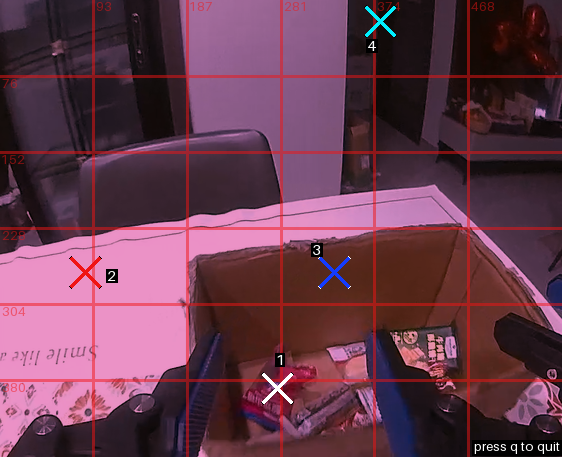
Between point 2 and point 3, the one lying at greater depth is point 2.
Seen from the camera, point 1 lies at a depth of 10.8 in.
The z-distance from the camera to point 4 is 113.7 in.
